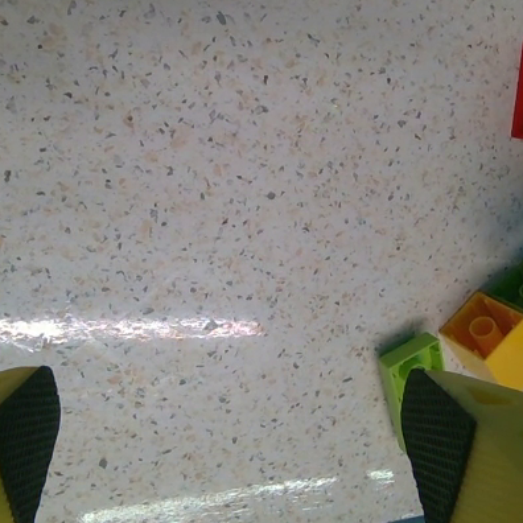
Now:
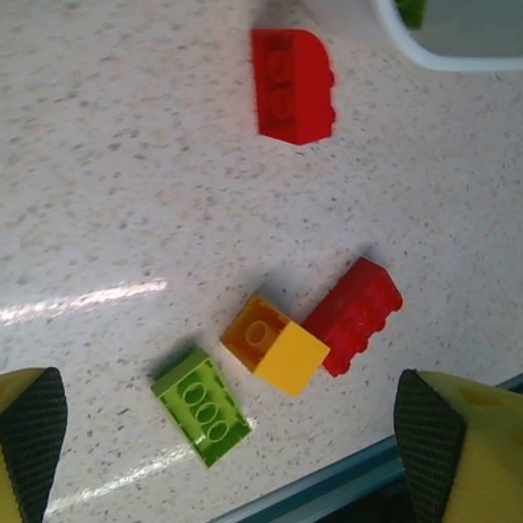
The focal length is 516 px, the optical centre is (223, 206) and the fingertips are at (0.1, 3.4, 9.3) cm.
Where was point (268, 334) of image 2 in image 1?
[495, 331]
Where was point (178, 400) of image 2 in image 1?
[399, 379]
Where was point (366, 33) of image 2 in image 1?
out of view
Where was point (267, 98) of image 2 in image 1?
out of view
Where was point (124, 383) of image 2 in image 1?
[355, 351]
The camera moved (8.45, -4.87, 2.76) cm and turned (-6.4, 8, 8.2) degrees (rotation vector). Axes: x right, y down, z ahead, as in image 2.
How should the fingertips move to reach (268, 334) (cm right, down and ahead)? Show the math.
Match in image 1: (495, 331)
Lens distortion: small
With the camera's turn undone = (495, 331) rotated by (6.4, -8, -8.2) degrees = (415, 234)
Disparity in x = 415 - 268 = 147 px
Pixels from centre = 415 - 223 = 192 px
Depth = (focal length × move right - pixels from centre × move ahead) / disparity = (516 × 8.45 - 192 × 2.76) / 147 = (4360.2 - 529.92) / 147 = 3830.28 / 147 = 26.1 cm
Right of the camera = (x - centre x) × depth / focal length = (268 - 223) × 26.1 / 516 = 2.3 cm
Down from the camera = (y - centre y) × depth / focal length = (334 - 206) × 26.1 / 516 = 6.5 cm
From the fingertips = (right, down, depth) - fingertips = (2.3, 6.5, 26.1) - (0.1, 3.4, 9.3) = (2.2, 3.1, 16.8) cm
Between the fingers? no
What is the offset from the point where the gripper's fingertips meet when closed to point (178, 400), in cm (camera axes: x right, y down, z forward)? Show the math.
Match in image 1: (399, 379)
Lens distortion: small
With the camera's turn undone = (399, 379) rotated by (6.4, -8, -8.2) degrees = (335, 292)
Disparity in x = 335 - 178 = 157 px
Pixels from centre = 335 - 223 = 112 px
Depth = (focal length × move right - pixels from centre × move ahead) / disparity = (516 × 8.45 - 112 × 2.76) / 157 = (4360.2 - 309.12) / 157 = 4051.08 / 157 = 25.8 cm
Right of the camera = (x - centre x) × depth / focal length = (178 - 223) × 25.8 / 516 = -2.2 cm
Down from the camera = (y - centre y) × depth / focal length = (400 - 206) × 25.8 / 516 = 9.7 cm
From the fingertips = (right, down, depth) - fingertips = (-2.2, 9.7, 25.8) - (0.1, 3.4, 9.3) = (-2.3, 6.3, 16.5) cm
Between the fingers? no
